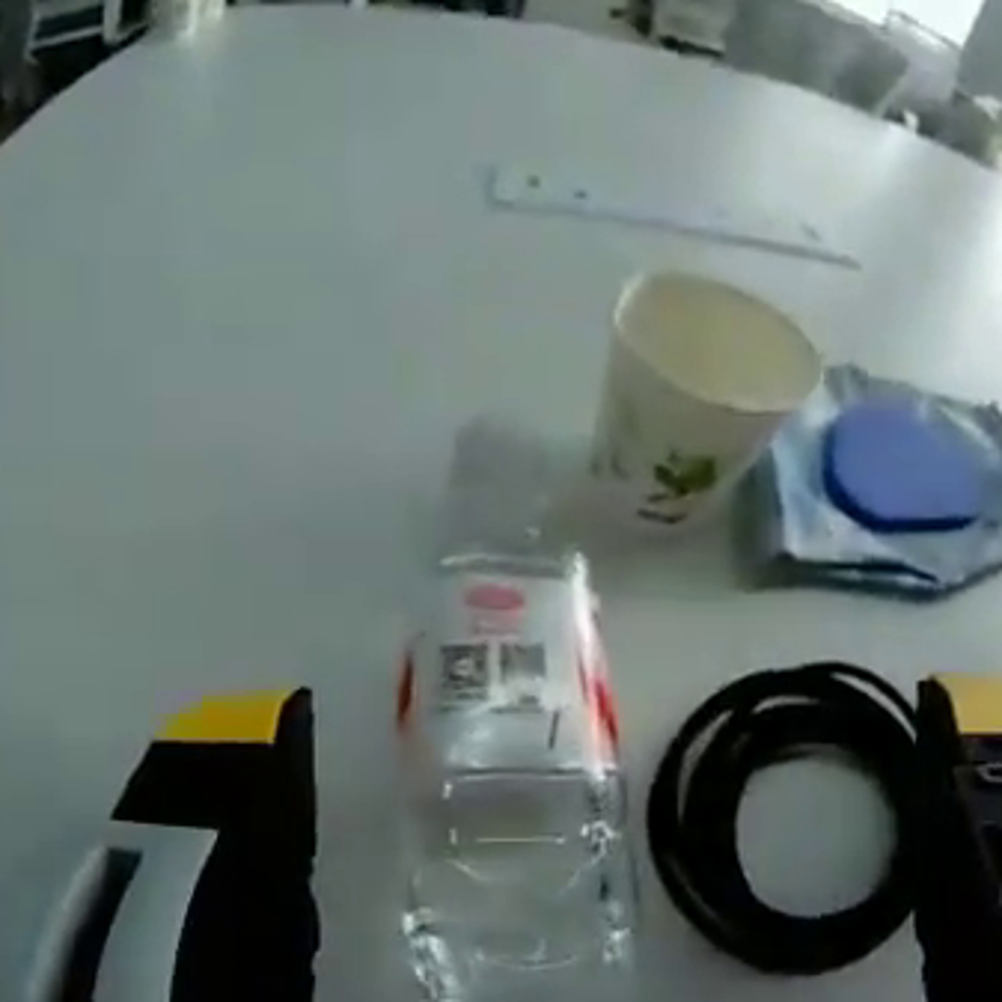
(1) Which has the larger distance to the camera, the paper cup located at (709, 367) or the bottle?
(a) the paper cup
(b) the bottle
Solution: a
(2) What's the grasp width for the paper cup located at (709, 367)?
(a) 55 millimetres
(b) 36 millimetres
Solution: a
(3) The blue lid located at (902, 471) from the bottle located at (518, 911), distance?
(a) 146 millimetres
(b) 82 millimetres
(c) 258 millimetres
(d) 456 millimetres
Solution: c
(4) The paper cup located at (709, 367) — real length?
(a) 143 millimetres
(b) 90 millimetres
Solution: b
